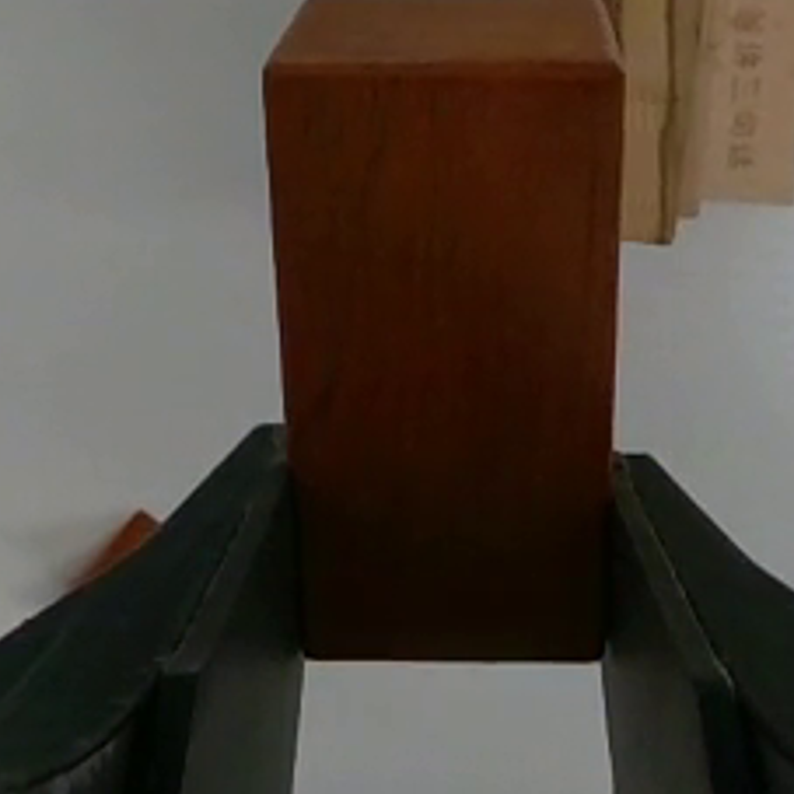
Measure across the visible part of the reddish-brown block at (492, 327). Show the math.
True size ≈ 2.9 cm
Edge pixels: (281, 327), (613, 327)
Apparent size = 613 − 281 = 332 px
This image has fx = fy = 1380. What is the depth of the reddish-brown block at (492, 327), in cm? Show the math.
Distance = focal length × true size ÷ apparent size = 1380 × 2.9 ÷ 332 = 12.1 cm
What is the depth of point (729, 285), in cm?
30.9
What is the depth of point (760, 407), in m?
0.321
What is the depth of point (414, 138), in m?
0.113
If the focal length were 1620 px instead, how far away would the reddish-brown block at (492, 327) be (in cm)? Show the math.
Distance = focal length × true size ÷ apparent size = 1620 × 2.9 ÷ 332 = 14.2 cm
